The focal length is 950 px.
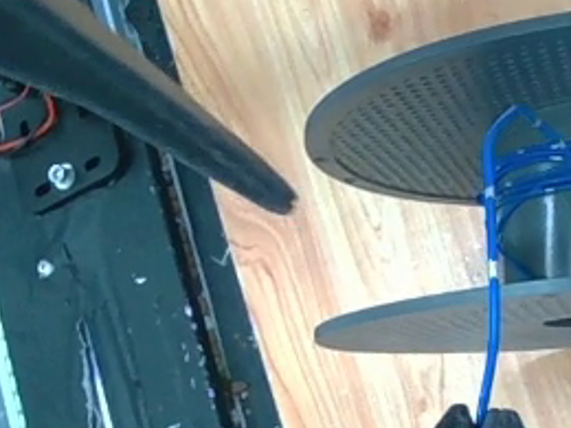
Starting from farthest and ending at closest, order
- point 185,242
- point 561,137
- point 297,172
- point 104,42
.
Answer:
point 185,242, point 297,172, point 561,137, point 104,42

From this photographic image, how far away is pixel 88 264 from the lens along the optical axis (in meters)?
0.55

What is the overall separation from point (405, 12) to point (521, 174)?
0.700 feet

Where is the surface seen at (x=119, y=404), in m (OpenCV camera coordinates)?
(-0.083, 0.101, 0.522)

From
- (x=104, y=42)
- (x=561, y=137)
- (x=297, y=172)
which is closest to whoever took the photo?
(x=104, y=42)

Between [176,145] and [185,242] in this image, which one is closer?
[176,145]

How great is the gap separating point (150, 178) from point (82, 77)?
1.245 feet

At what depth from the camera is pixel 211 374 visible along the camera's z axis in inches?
19.69

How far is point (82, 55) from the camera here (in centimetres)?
15.9

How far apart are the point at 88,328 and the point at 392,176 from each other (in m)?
0.26

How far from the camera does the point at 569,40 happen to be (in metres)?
0.22

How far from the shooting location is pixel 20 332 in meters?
0.56

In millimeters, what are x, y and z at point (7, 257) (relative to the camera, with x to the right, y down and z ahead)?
(-148, 26, 577)

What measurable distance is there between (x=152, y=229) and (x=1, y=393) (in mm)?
130

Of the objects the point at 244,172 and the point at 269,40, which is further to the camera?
the point at 269,40

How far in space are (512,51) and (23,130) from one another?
399 millimetres

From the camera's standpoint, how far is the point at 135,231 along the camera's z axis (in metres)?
0.54

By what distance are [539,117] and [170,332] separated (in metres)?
0.29

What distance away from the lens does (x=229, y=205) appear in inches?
19.97

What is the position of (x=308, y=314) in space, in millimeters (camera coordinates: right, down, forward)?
(13, 49, 471)

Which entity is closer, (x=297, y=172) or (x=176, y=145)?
(x=176, y=145)

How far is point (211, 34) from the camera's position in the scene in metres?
0.53

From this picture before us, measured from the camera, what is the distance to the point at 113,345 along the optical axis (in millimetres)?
530
